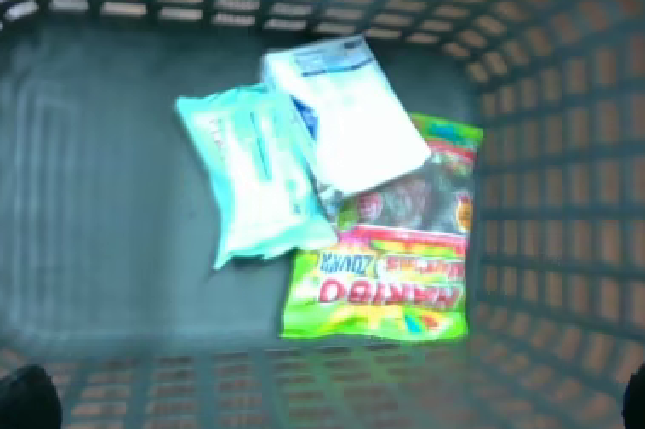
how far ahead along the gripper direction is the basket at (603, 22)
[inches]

Approx. 10.3 in

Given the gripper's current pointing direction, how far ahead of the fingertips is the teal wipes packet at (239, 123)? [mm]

Approx. 297 mm

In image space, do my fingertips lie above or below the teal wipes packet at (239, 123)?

Below

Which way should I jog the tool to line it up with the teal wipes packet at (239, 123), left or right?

Left

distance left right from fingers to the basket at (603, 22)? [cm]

Right 15.0 cm

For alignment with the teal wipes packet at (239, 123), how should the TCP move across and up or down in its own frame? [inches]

Left 2.9 in, down 1.9 in

